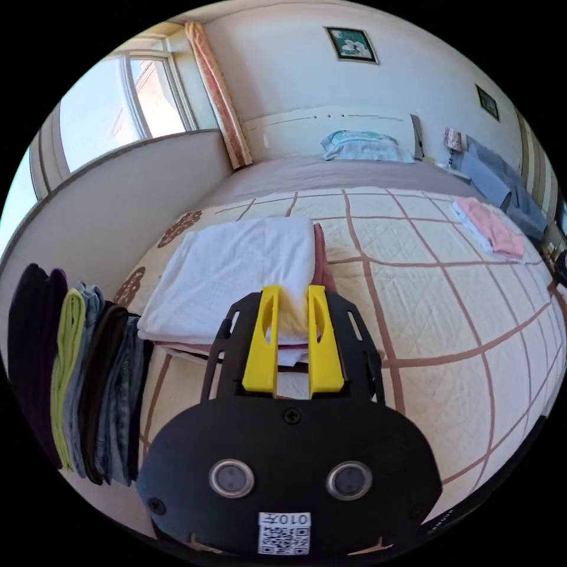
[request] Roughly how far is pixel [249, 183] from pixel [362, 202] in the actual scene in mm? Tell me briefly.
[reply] The distance is about 882 millimetres.
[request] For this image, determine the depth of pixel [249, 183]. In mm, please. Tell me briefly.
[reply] Around 1073 millimetres.
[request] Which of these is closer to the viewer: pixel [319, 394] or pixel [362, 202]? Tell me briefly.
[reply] Closer: pixel [319, 394]
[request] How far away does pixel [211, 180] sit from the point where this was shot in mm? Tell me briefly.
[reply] It's roughly 1265 millimetres from the lens.
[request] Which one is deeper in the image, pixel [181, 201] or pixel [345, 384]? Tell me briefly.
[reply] Pixel [181, 201] is the more distant one.
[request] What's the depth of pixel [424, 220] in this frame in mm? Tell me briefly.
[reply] Looks like 445 millimetres.
